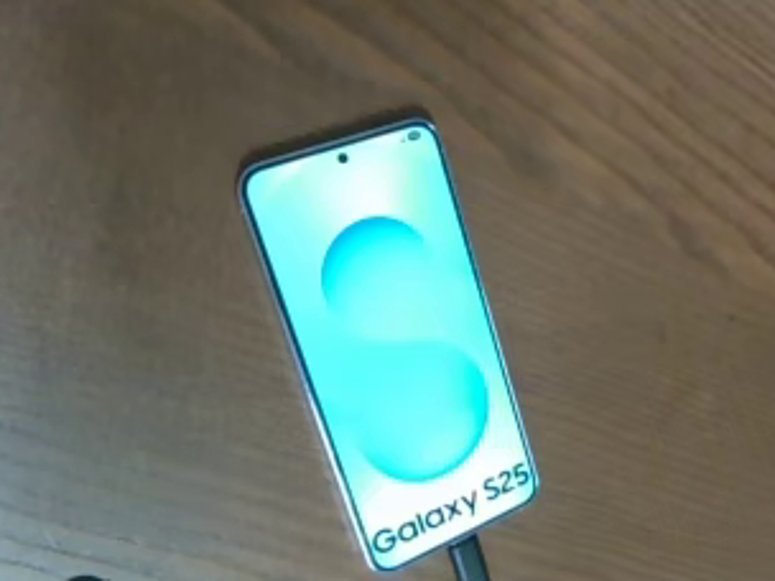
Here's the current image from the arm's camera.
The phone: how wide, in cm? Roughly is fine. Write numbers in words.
seven centimetres
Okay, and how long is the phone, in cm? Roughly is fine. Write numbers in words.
fourteen centimetres
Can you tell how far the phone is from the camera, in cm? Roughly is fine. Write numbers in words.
twenty-seven centimetres
